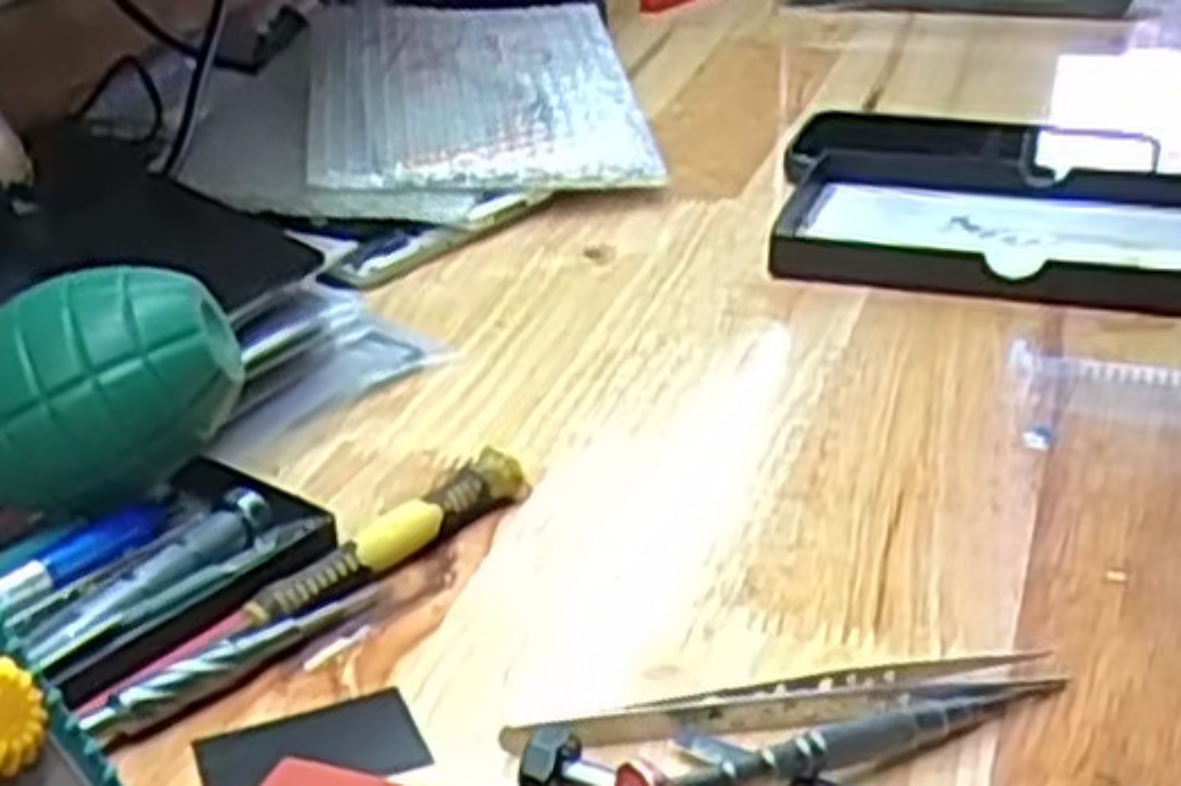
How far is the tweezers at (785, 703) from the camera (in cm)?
35.4
